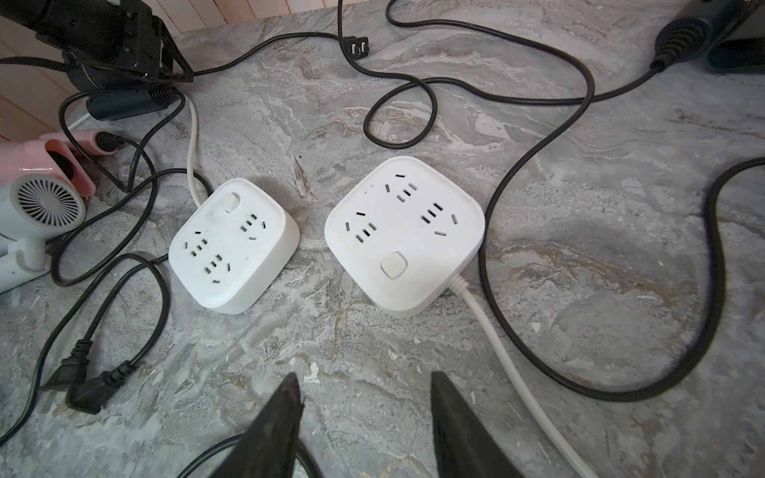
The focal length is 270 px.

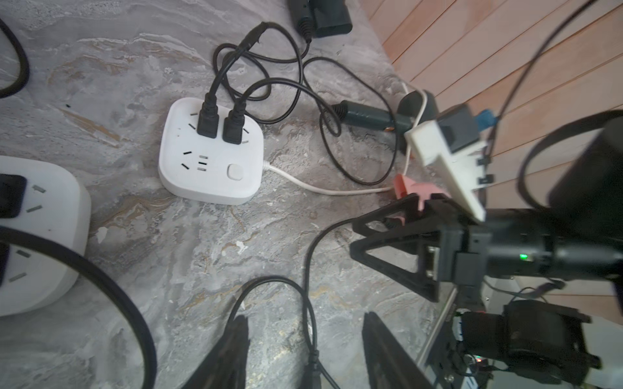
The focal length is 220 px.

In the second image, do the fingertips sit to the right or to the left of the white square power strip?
right
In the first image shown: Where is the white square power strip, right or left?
left
